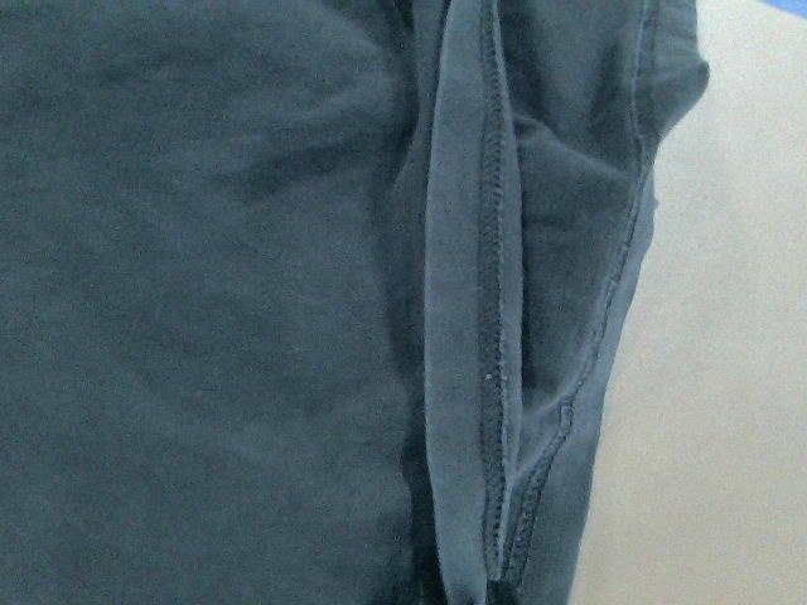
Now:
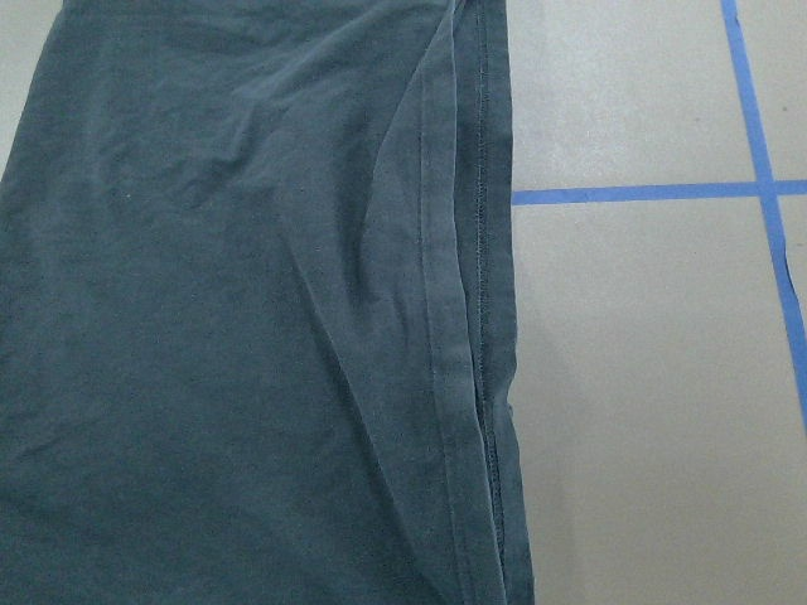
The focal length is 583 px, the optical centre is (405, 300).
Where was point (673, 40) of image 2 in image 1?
out of view
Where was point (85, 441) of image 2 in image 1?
out of view
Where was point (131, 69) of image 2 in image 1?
out of view
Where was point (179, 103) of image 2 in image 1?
out of view
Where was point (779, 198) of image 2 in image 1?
out of view
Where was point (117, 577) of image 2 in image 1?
out of view
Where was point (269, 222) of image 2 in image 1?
out of view
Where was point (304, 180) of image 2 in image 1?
out of view
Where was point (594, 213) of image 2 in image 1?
out of view
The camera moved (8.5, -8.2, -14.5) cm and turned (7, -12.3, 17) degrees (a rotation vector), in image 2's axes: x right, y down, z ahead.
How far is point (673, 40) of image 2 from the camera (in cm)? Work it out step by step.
Same point in image 1: out of view, so can't triangulate
Estimated depth: about 39.8 cm
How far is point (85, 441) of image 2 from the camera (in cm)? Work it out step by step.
Same point in image 1: out of view, so can't triangulate
Estimated depth: about 33.8 cm
